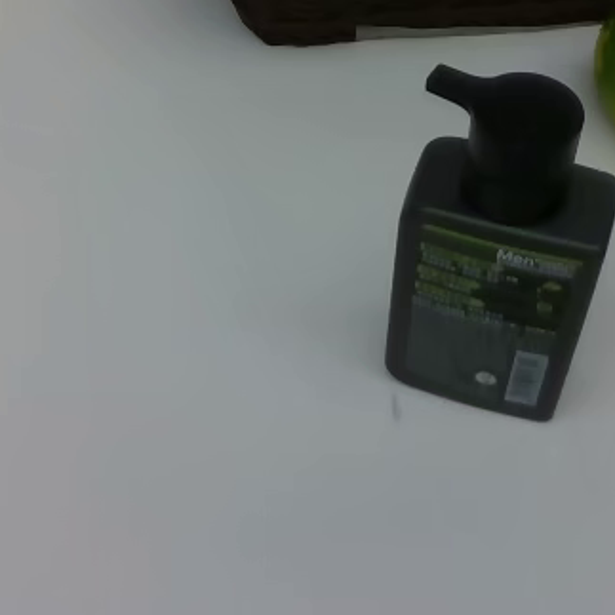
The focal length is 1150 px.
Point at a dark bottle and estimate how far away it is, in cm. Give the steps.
Pixel: (507, 225)
Opposite edges: (400, 220), (602, 260)
Apparent size = √((602 − 400)² + (260 − 220)²) = 206 px
Actual size ≈ 6.1 cm
Depth = focal length × actual size / apparent size = 1150 × 6.1 / 206 = 34.1 cm
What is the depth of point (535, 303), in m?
0.363
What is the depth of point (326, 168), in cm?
49.1
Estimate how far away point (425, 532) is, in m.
0.386
